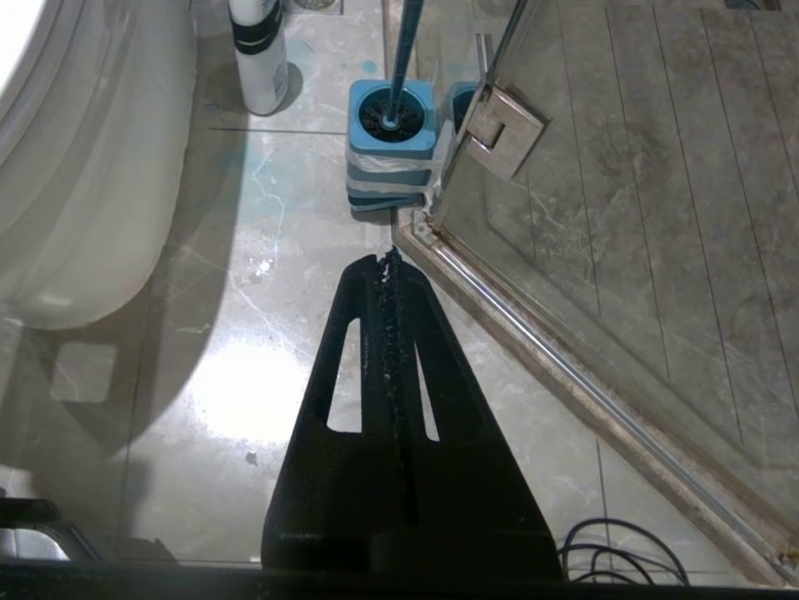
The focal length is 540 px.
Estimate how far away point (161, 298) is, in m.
0.711
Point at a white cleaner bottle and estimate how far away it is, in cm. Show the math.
Pixel: (259, 54)
Opposite edges: (236, 59), (286, 55)
Size in pixels = √((286 - 236)² + (59 - 55)²) = 50 px
Physical size ≈ 6.9 cm
Distance = focal length × physical size / size in pixels = 540 × 6.9 / 50 = 74.5 cm
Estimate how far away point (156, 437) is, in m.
0.650
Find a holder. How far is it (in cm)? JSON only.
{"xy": [391, 132], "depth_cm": 62.6}
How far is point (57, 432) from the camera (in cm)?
65.1
